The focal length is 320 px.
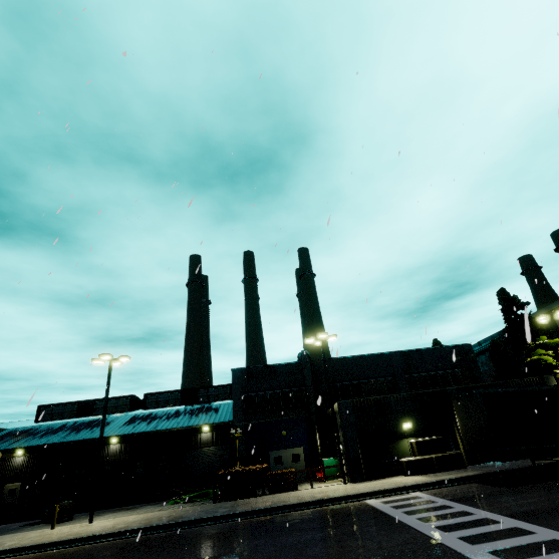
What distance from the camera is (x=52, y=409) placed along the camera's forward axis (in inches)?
1529

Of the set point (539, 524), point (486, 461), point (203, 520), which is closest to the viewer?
point (539, 524)

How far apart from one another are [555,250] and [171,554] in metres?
63.0

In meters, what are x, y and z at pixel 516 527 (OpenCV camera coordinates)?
(6.78, 7.13, 8.67)

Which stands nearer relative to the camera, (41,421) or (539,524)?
(539,524)

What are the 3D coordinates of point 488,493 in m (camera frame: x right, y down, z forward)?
(9.08, 9.36, 13.26)

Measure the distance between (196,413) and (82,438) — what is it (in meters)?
9.99

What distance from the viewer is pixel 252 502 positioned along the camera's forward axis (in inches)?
719

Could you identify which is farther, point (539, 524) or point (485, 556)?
point (539, 524)

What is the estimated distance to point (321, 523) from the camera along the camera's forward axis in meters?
12.3

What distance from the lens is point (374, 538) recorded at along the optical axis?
956 cm

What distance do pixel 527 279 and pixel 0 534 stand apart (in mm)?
72279

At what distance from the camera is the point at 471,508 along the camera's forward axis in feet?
37.1

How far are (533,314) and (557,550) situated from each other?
49.9m

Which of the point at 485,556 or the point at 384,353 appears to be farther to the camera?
the point at 384,353

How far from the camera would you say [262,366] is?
103 ft

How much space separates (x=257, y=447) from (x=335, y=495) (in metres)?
12.9

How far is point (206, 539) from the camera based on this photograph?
41.0ft

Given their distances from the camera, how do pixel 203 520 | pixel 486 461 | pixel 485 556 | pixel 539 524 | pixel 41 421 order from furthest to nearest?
1. pixel 41 421
2. pixel 486 461
3. pixel 203 520
4. pixel 539 524
5. pixel 485 556

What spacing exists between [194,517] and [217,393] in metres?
24.3

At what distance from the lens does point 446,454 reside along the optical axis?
1993 cm

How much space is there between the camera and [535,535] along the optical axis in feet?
25.8

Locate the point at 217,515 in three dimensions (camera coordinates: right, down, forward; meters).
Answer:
(-3.02, 11.69, 15.58)
